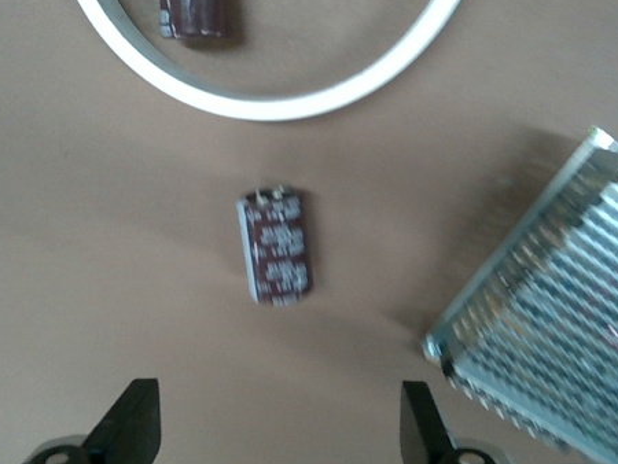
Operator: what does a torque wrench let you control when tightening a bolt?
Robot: how much torque you apply
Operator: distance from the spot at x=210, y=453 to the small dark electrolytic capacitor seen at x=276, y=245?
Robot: about 0.142 m
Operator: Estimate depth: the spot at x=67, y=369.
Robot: about 0.289 m
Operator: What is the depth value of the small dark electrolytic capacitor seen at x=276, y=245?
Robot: about 0.233 m
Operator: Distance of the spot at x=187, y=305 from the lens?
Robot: about 0.271 m
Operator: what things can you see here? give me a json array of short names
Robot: ["dark capacitor with pale writing", "partly visible dark cylinder", "white ring", "metal finned block", "black gripper fingers", "beige surface"]
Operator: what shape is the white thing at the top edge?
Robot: it's a round ring, though only part of it is in view.
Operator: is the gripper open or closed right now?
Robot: it's open, with a wide gap between its fingers.
